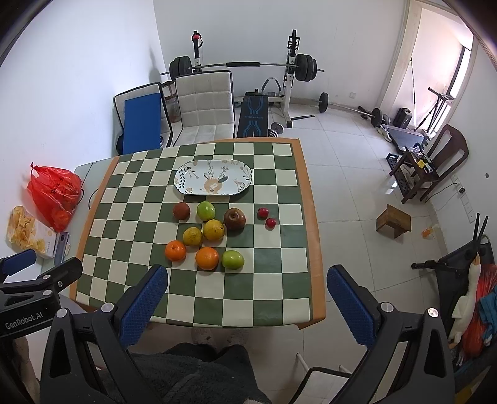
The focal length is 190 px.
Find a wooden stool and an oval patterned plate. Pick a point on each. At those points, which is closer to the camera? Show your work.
Wooden stool: pixel (394, 218), depth: about 119.1 cm
Oval patterned plate: pixel (199, 177), depth: about 69.3 cm
Depths: 69.3 < 119.1
Answer: oval patterned plate
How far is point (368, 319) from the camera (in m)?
0.063
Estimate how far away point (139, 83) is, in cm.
134.0
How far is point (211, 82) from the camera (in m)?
1.076
